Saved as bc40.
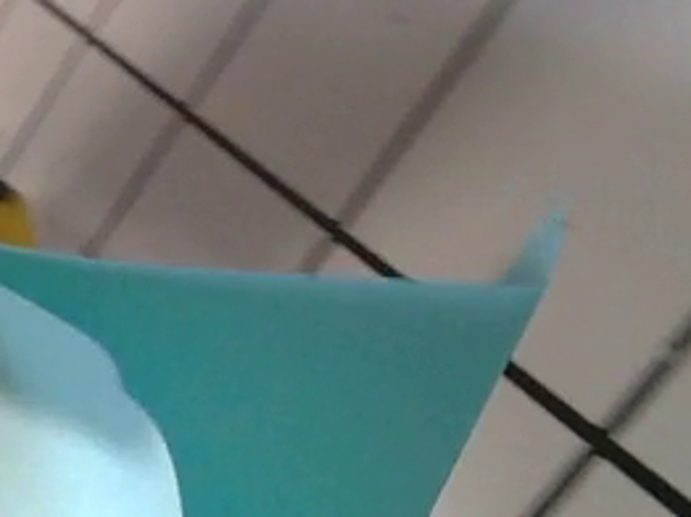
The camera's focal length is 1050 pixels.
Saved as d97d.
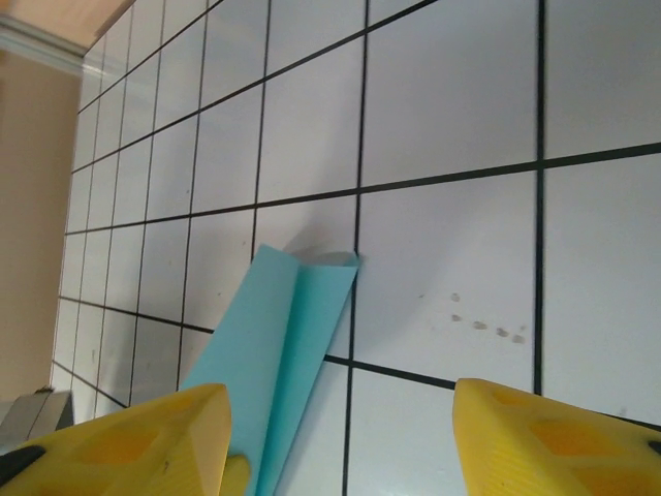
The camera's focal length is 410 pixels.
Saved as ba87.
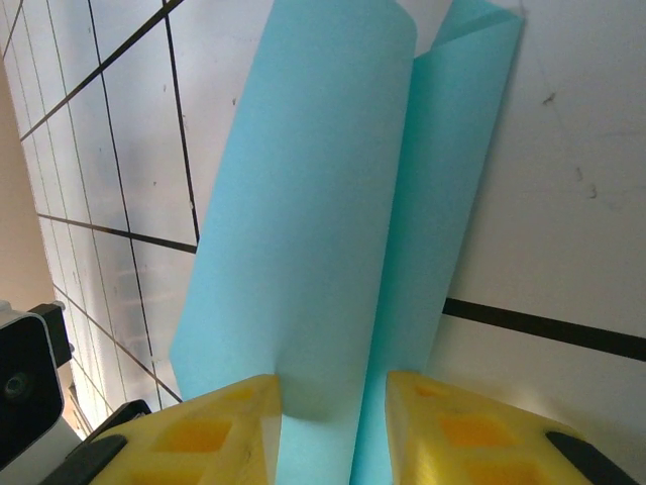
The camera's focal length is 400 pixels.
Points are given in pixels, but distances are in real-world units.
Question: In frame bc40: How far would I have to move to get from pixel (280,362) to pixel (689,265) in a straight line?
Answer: roughly 11.6 cm

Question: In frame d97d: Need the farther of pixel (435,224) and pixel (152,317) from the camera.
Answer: Pixel (152,317) is deeper.

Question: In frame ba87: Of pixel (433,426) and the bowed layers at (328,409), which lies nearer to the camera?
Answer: Pixel (433,426) is nearer the lens.

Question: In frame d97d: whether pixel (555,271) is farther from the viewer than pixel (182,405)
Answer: Yep

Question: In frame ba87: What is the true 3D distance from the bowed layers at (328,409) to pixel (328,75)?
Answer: approx 8.5 cm

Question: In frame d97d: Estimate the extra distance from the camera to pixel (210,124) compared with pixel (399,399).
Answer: Estimated 15.7 cm.

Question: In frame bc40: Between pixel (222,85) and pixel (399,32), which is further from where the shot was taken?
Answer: It's pixel (222,85).

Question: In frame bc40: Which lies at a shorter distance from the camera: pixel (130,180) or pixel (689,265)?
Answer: Pixel (689,265) is nearer the lens.

